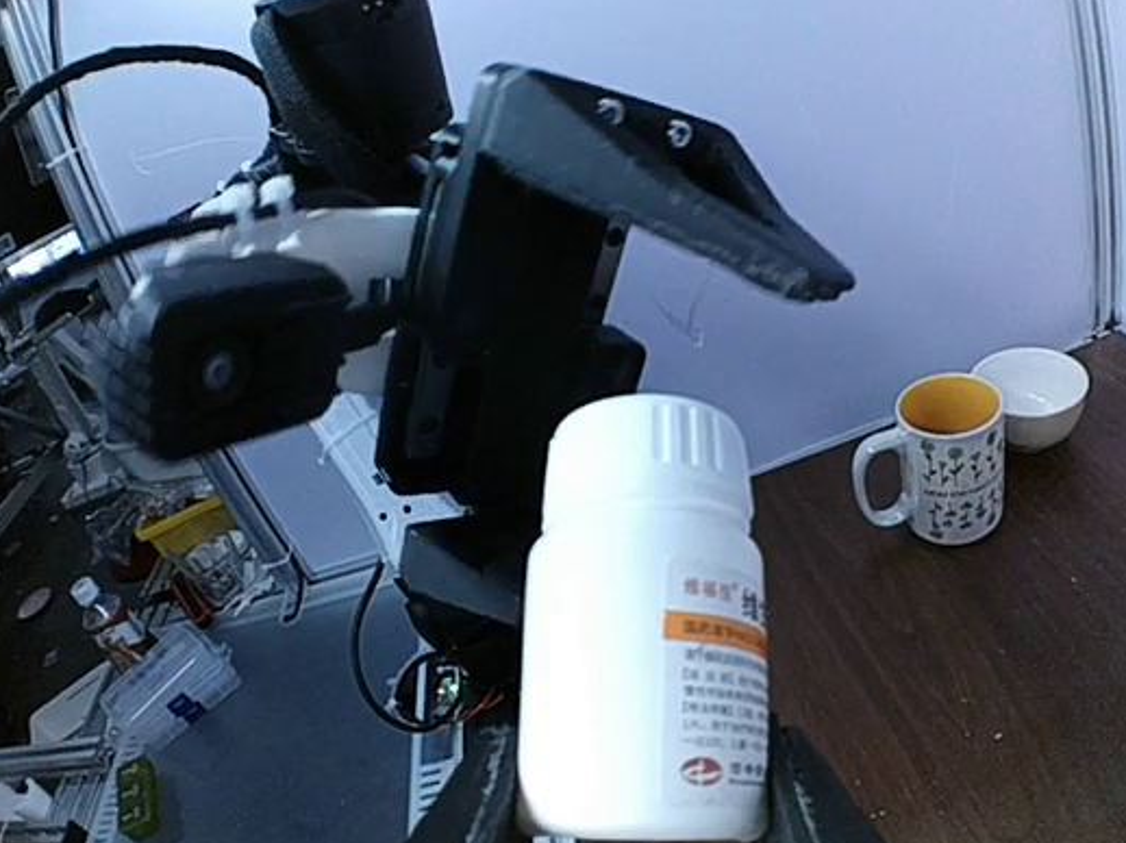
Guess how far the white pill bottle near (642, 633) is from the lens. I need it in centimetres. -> I'd estimate 7.8 centimetres.
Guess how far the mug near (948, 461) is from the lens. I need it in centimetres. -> I'd estimate 51.7 centimetres.
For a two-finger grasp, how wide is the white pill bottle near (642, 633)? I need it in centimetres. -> I'd say 3.0 centimetres.
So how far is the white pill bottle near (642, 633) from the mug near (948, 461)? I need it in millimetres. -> It comes to 501 millimetres.
